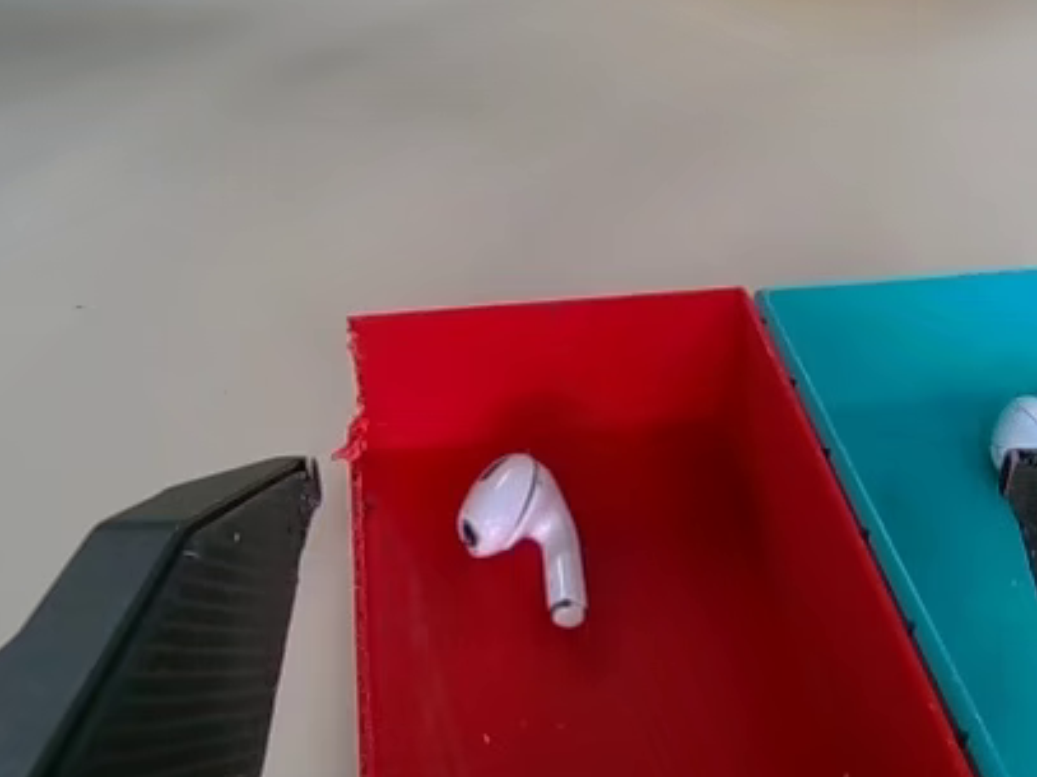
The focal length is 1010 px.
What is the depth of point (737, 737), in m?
0.174
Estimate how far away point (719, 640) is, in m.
0.190
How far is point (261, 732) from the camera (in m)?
0.086
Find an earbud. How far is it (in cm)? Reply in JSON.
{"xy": [515, 503], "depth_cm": 20.3}
